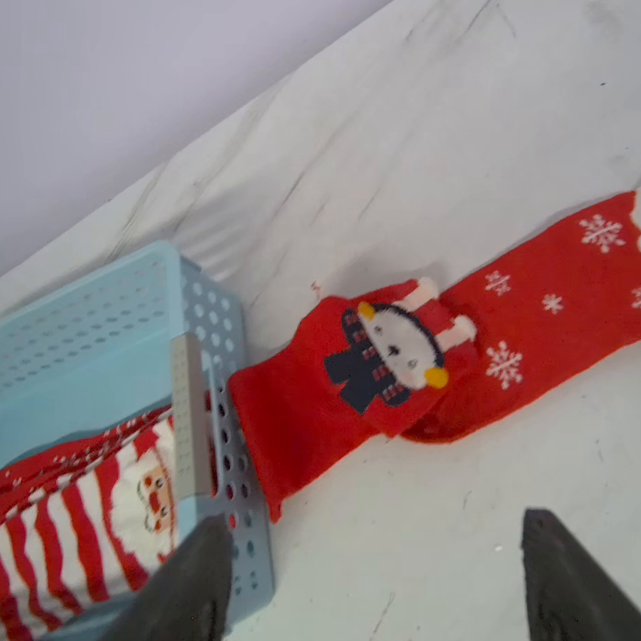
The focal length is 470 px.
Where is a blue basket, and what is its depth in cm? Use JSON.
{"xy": [72, 364], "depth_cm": 39.5}
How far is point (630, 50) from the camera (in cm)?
31.7
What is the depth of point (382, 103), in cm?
38.2
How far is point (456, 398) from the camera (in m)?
0.275
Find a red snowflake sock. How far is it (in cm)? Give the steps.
Pixel: (626, 271)
Opposite edges: (564, 218), (628, 344)
Size in pixels = √((628 - 564)² + (344 - 218)²) = 141 px
Actual size ≈ 7.7 cm
Depth = focal length · actual size / size in pixels = 470 · 7.7 / 141 = 25.7 cm
